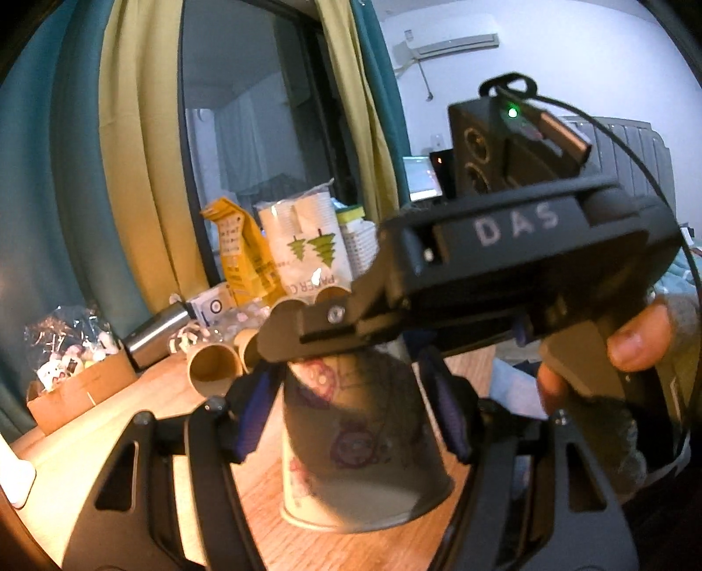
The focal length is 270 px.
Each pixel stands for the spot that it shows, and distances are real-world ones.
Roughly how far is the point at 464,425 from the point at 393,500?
3.5 centimetres

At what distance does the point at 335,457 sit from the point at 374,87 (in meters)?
1.485

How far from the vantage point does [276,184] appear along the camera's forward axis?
1398 mm

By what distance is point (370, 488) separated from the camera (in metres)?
0.070

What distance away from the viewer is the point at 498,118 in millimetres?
87

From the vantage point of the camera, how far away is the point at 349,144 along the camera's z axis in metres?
1.237

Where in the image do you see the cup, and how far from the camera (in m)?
(359, 443), 0.079 m

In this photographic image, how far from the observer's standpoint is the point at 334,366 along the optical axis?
92 mm

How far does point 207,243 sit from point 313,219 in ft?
1.026

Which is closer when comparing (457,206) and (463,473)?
(457,206)

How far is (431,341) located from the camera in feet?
0.465

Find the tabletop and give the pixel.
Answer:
(86,454)

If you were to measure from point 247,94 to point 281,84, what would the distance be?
19.8 cm

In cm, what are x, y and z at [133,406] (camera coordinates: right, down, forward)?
(-33.4, 18.7, 28.3)

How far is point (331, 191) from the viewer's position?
1315mm

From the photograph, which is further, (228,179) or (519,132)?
(228,179)

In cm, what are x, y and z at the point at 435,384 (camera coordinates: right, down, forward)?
(3.3, 3.8, 9.5)

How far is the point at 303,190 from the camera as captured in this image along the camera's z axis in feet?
4.508
